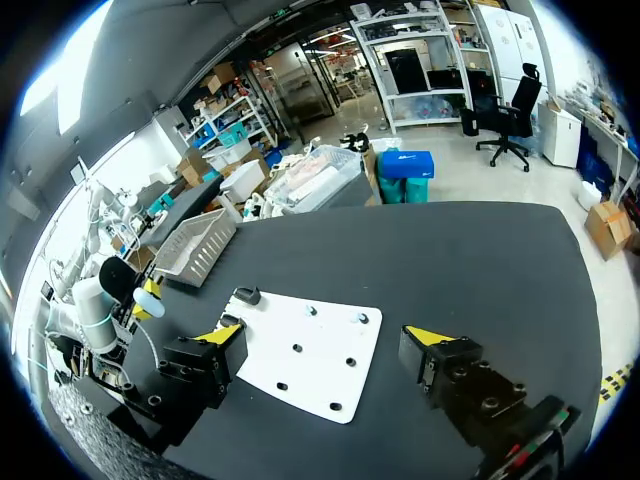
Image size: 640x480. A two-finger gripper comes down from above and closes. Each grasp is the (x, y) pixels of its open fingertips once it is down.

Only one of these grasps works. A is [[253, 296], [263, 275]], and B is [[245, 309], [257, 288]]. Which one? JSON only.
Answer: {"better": "B", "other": "finger_hits_object"}

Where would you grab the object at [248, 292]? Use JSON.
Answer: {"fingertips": [[239, 312], [255, 282]]}

